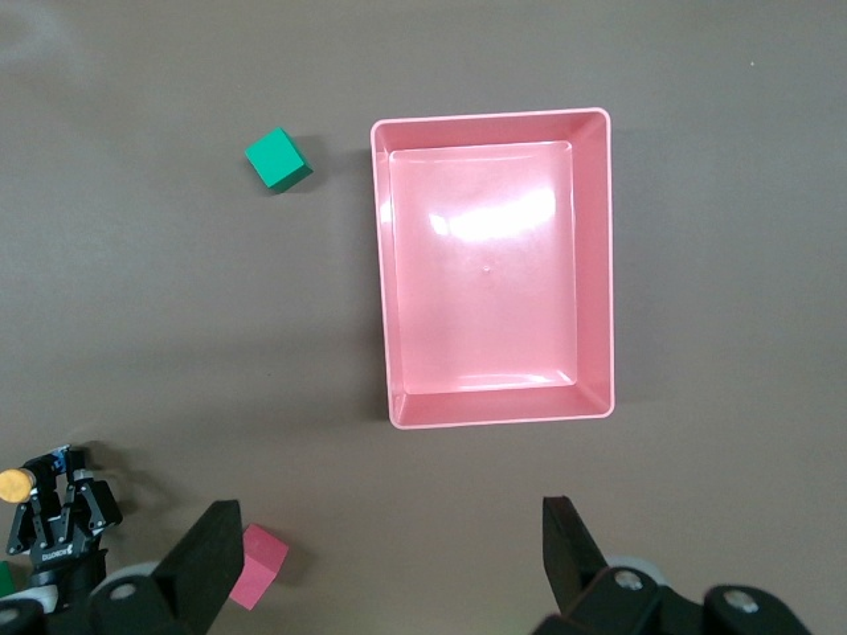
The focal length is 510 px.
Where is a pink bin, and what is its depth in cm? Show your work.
Pixel: (492, 409)
Edges: (489, 115), (507, 423)
Size in the image = √((507 - 489)² + (423 - 115)²) = 309 px
True size ≈ 32.7 cm
Depth = focal length · true size / size in the image = 510 · 32.7 / 309 = 54.0 cm
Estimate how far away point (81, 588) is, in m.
0.541
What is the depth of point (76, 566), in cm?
54.5
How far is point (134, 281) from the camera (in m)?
0.632
